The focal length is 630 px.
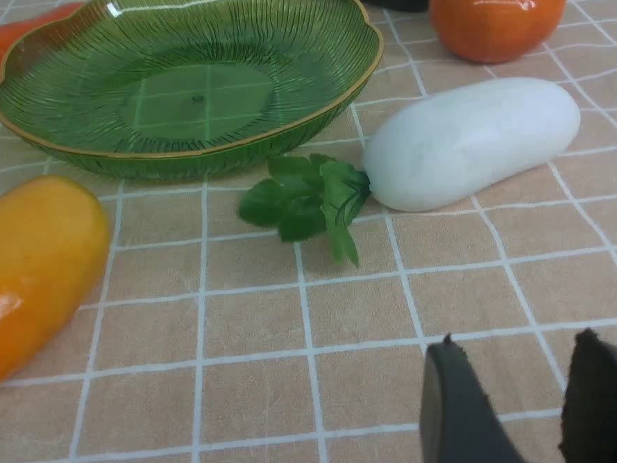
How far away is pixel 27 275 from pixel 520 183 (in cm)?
24.8

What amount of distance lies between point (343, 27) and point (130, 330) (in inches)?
10.50

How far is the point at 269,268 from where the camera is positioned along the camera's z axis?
1.003ft

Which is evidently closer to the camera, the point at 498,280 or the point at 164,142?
the point at 498,280

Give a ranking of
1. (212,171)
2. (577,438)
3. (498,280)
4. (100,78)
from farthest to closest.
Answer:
1. (100,78)
2. (212,171)
3. (498,280)
4. (577,438)

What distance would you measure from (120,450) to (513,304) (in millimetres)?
175

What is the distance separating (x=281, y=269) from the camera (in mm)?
305

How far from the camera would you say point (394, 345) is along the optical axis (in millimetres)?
268

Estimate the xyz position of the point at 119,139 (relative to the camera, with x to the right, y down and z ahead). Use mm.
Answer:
(-121, -59, 396)

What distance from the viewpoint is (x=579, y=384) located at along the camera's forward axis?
0.354 feet

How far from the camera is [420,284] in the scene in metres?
0.29

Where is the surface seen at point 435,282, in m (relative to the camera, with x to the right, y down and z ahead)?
(0.058, 0.023, 0.293)

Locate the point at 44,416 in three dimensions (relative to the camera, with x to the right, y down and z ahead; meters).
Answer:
(-0.107, 0.075, 0.250)

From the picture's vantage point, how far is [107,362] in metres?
0.27

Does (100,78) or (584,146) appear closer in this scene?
(584,146)

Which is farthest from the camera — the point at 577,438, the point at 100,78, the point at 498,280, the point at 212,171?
the point at 100,78

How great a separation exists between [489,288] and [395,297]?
4.2 cm

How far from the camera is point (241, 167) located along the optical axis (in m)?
0.36

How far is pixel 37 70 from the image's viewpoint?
16.78 inches

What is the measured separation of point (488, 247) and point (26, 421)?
22.0 centimetres

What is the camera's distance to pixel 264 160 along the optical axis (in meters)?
0.36

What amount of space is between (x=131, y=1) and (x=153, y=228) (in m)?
0.23

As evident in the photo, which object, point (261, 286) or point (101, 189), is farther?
point (101, 189)
